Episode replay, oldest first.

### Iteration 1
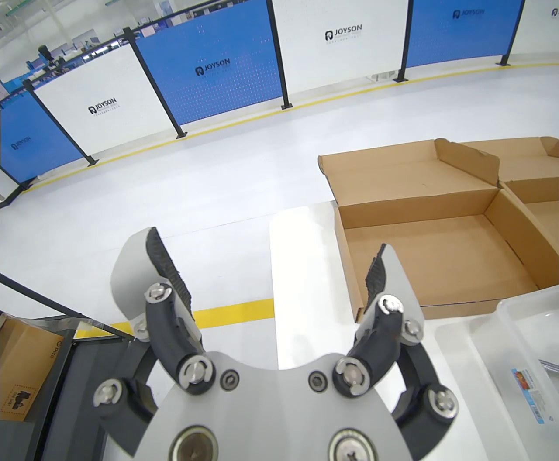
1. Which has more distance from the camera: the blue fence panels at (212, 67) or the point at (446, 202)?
the blue fence panels at (212, 67)
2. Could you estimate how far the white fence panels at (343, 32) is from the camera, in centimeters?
~211 centimetres

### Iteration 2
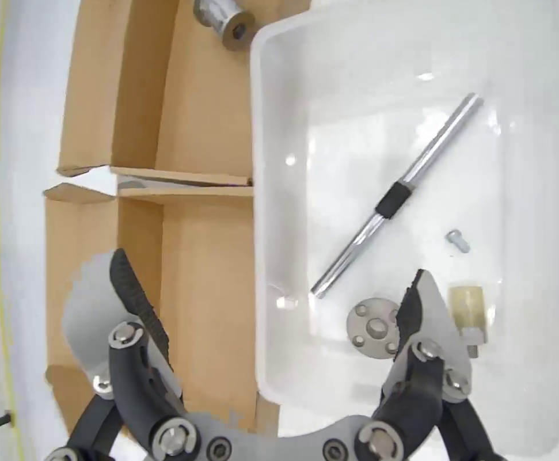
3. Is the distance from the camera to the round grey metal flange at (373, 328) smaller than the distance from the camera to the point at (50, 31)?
yes

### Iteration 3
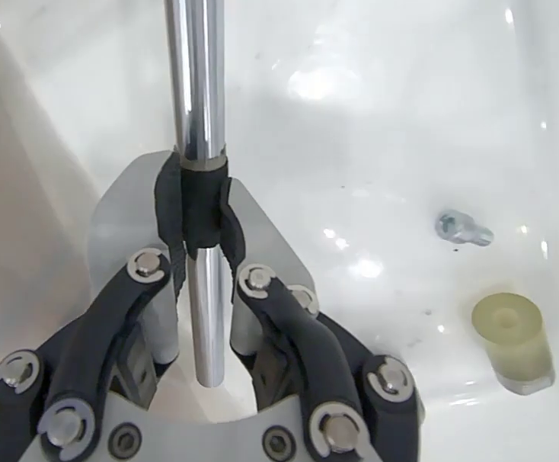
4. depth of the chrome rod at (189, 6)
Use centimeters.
~8 centimetres
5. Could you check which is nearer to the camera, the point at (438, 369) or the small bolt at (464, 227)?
the small bolt at (464, 227)
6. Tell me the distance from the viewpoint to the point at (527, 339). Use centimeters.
~18 centimetres

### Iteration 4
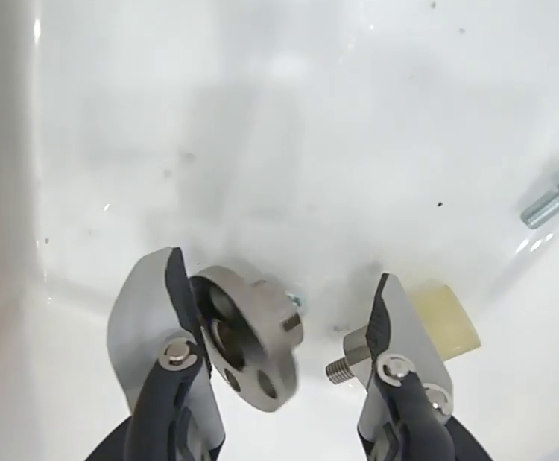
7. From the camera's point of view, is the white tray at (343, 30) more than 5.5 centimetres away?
yes

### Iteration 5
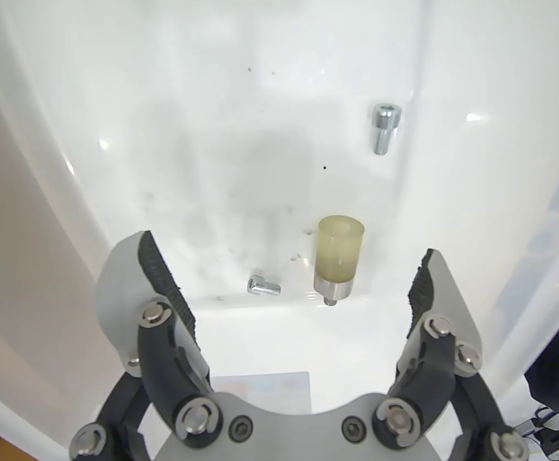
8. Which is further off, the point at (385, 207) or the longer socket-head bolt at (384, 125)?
the point at (385, 207)

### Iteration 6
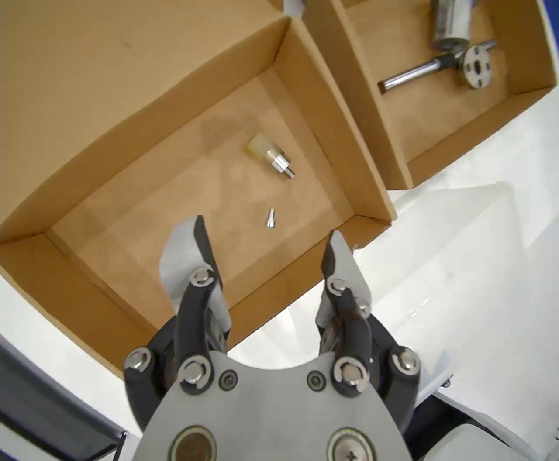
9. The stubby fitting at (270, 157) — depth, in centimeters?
~23 centimetres
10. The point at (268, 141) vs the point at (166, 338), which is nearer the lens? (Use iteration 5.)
the point at (166, 338)
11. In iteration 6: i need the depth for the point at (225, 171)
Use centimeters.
~23 centimetres
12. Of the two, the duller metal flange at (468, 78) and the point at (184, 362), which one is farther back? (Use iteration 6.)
the duller metal flange at (468, 78)
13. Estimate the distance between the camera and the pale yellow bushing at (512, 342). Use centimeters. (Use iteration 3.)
~18 centimetres
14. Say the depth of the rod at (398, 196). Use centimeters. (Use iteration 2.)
~25 centimetres
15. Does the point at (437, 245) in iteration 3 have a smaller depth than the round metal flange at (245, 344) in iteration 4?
no
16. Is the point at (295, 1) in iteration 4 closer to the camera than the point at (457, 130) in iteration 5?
yes
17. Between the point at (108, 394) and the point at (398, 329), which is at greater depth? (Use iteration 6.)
the point at (398, 329)
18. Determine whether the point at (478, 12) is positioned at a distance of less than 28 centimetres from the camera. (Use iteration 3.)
yes
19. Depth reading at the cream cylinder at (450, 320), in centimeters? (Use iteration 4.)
~12 centimetres
